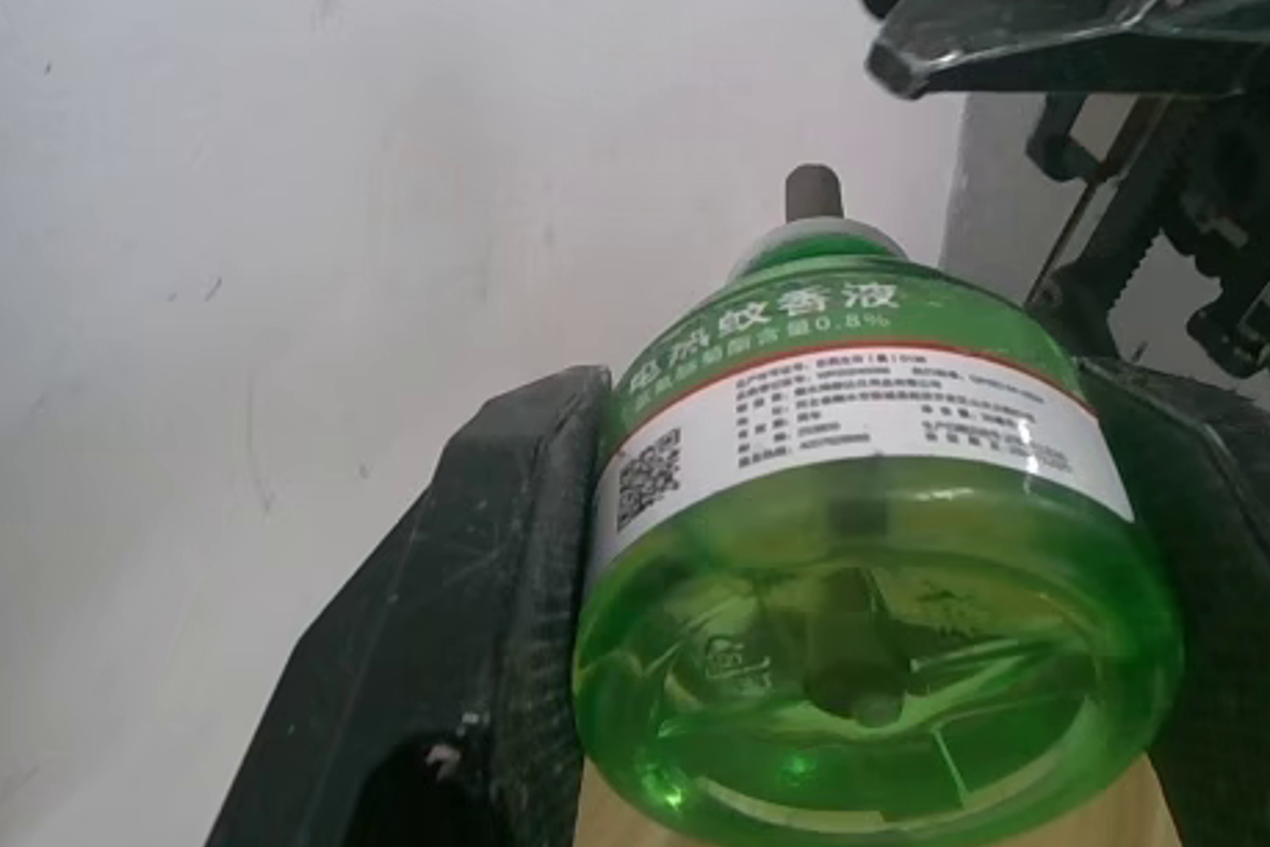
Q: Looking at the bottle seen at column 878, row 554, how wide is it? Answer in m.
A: 0.046 m
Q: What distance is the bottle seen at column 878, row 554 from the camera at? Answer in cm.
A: 6.7 cm
